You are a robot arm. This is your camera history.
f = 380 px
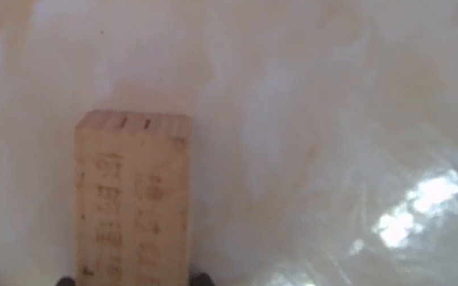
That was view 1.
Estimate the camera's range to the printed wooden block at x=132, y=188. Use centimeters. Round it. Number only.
8
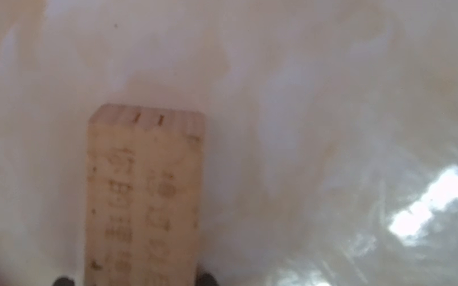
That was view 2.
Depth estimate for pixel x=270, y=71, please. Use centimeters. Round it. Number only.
9
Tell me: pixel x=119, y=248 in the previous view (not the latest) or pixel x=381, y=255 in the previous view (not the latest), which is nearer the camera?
pixel x=119, y=248 in the previous view (not the latest)
